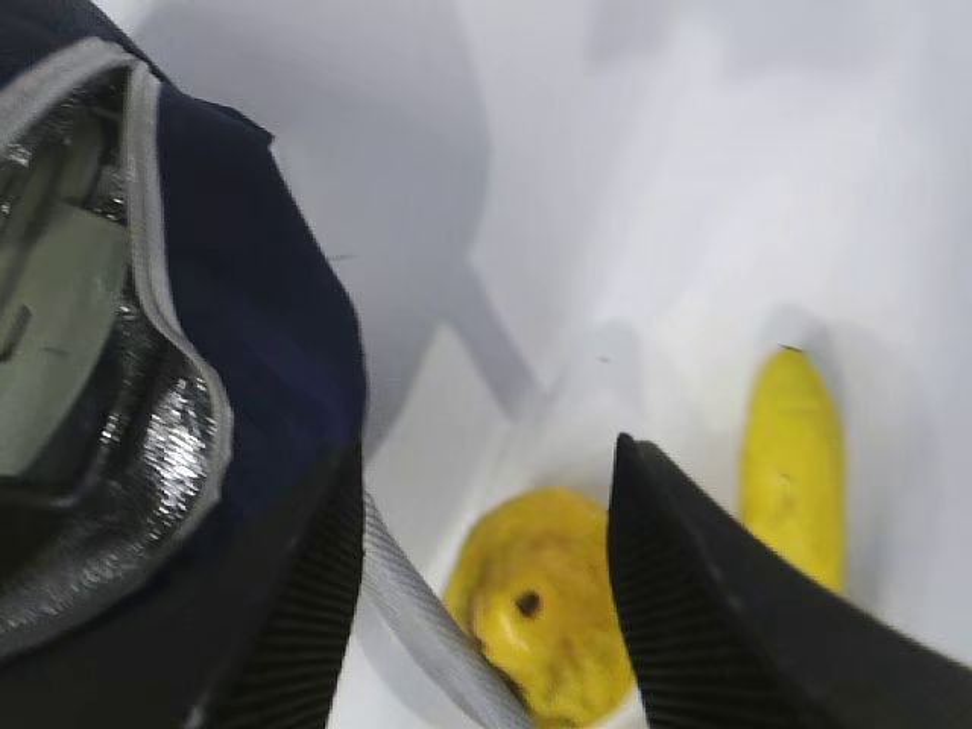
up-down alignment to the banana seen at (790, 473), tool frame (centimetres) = down 5.4
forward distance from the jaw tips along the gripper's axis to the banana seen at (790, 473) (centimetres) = 8.2
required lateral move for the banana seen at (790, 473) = right
